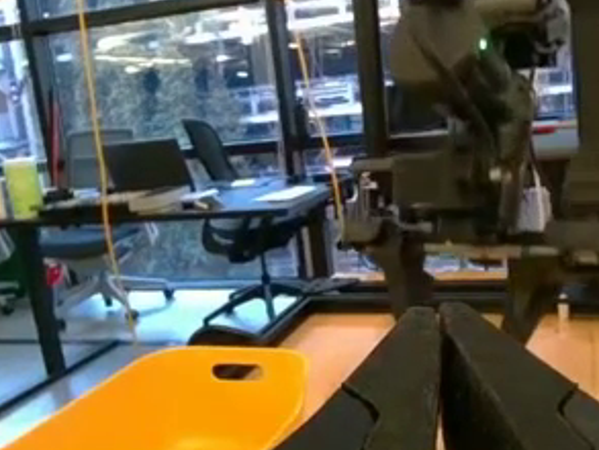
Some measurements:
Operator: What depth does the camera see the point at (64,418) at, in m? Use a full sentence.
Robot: The point at (64,418) appears at a camera distance of 0.460m.
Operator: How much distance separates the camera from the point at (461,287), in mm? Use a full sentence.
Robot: Looking through the camera, the point at (461,287) is about 810mm away.
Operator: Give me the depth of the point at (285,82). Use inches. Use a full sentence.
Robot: From where the picture was taken, the point at (285,82) is about 136.3in away.
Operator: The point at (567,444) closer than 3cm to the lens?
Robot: no
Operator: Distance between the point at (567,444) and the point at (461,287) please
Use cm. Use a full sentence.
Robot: From the point at (567,444) to the point at (461,287) it is 77.4cm.
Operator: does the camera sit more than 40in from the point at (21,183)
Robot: yes
